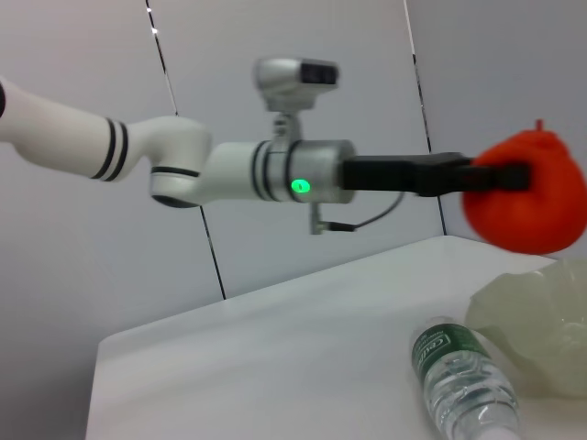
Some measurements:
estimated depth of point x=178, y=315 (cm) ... 88.4
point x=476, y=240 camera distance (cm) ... 92.6
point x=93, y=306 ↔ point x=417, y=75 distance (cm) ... 65.8
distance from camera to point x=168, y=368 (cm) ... 68.3
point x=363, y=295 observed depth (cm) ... 78.1
